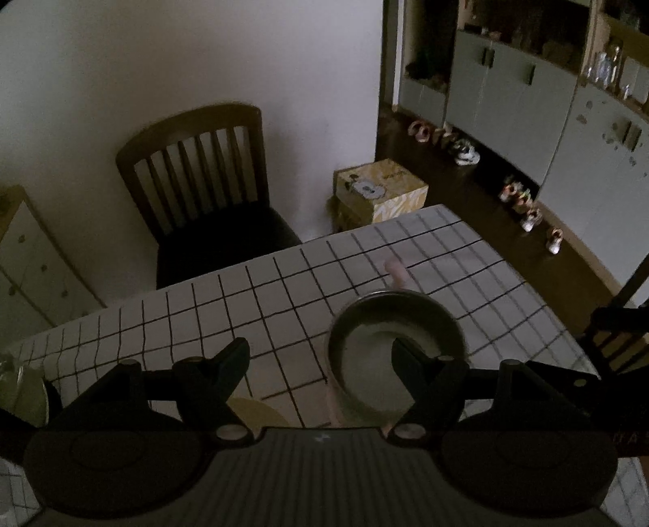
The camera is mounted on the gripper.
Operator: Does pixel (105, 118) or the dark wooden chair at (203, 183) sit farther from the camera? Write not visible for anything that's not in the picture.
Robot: dark wooden chair at (203, 183)
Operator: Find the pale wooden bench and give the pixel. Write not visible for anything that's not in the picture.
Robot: not visible
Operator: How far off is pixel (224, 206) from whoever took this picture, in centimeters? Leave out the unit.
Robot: 98.9
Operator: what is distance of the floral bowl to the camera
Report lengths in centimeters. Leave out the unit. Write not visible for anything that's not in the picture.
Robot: not visible
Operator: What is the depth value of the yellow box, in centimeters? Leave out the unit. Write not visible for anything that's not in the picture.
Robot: 104.9
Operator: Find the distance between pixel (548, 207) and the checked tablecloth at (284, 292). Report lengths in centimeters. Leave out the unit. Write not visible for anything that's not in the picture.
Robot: 194.1
